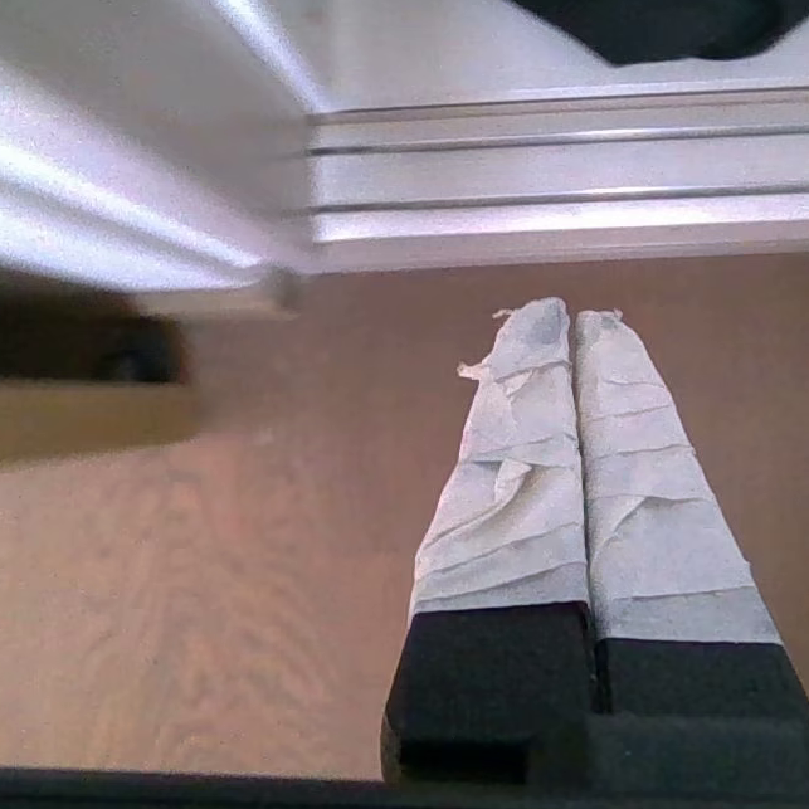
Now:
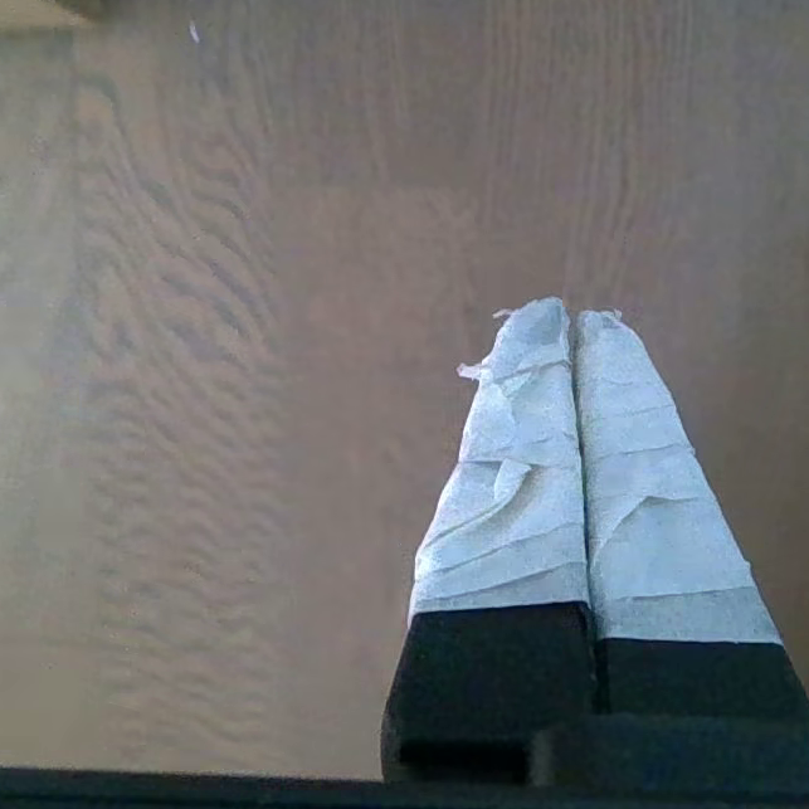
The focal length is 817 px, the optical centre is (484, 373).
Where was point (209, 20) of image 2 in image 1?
[276, 428]
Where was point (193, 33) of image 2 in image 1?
[263, 437]
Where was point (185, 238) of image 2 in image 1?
[257, 600]
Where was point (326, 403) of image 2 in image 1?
[377, 736]
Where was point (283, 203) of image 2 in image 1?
[339, 569]
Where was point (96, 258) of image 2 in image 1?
[183, 619]
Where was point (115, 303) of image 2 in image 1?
[198, 656]
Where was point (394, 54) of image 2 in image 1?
[426, 448]
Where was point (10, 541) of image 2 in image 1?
out of view
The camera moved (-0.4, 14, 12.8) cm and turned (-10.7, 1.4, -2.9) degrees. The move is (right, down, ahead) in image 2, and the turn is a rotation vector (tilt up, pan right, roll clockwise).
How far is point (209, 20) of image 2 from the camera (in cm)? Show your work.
In image 1: (276, 428)
Lens distortion: small
With the camera's turn undone = (276, 428) rotated by (10.7, -1.4, 2.9) degrees = (255, 263)
Parallax in y = 263 - 20 = 243 px
Pixels from centre = 263 - 373 = -110 px
Depth = (focal length * move down - pixels from centre * move ahead) / parallax = (817 * 14 - (-110) * 12.8) / 243 = (11438 - (-1408)) / 243 = 12846 / 243 = 52.9 cm
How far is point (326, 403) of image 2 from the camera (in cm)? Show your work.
In image 1: (377, 736)
Lens distortion: small
With the camera's turn undone = (377, 736) rotated by (10.7, -1.4, 2.9) degrees = (350, 561)
Parallax in y = 561 - 403 = 158 px
Pixels from centre = 561 - 373 = 188 px
Depth = (focal length * move down - pixels from centre * move ahead) / parallax = (817 * 14 - 188 * 12.8) / 158 = (11438 - 2406.4) / 158 = 9031.6 / 158 = 57.2 cm
